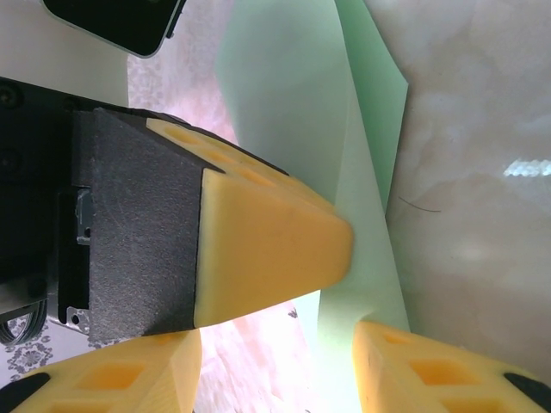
Of pixel (424,71) and pixel (297,358), the one farther from the camera is pixel (297,358).
Seen from the camera, pixel (375,324) lies at a depth of 86 mm.
Measured from the camera, the closer of pixel (166,183) and pixel (47,272) is pixel (166,183).
The camera sees pixel (421,263) at a depth of 97 mm.
The direct distance between pixel (47,272) and pixel (375,324) works out to 92 mm.
